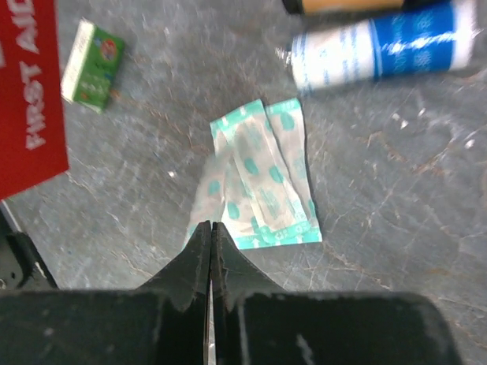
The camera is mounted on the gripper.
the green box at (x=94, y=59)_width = 3.5 cm
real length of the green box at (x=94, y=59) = 5.5 cm
